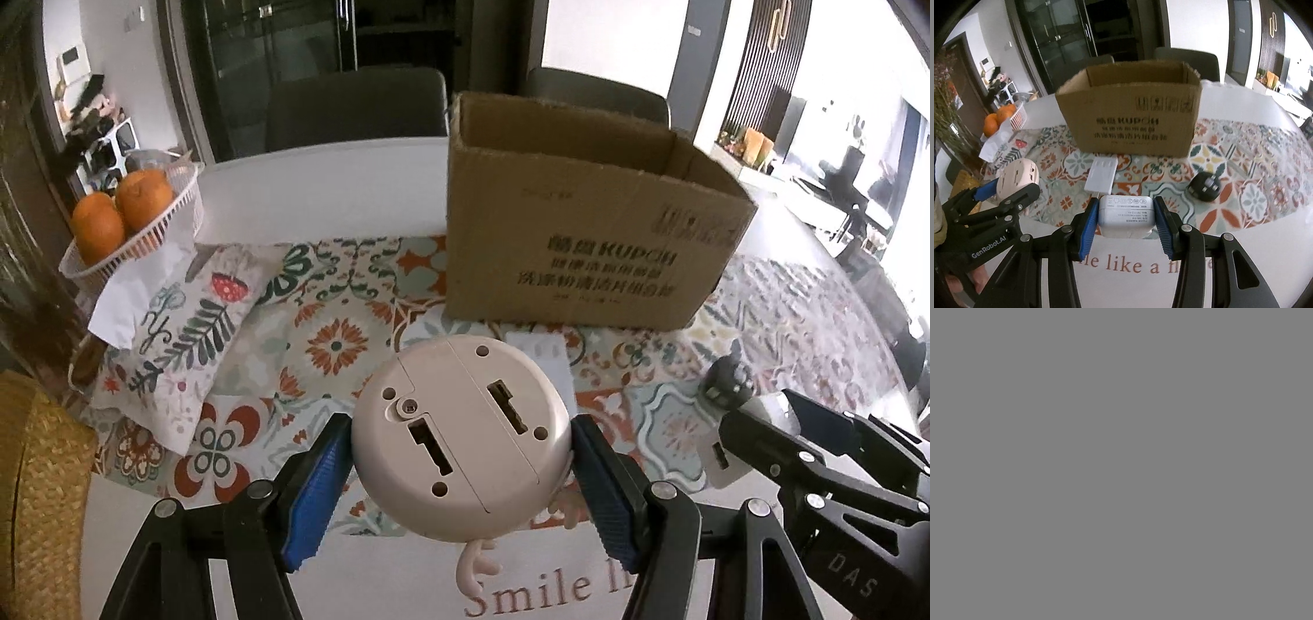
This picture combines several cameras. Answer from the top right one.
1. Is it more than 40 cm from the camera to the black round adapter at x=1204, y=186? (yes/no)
No.
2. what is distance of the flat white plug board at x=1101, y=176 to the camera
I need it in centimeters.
26 cm.
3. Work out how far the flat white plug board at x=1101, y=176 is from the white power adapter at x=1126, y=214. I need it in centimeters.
17 cm.
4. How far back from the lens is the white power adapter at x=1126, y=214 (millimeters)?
96 mm.
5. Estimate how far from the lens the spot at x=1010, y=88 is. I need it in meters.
1.25 m.
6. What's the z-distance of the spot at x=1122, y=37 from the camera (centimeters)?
209 cm.
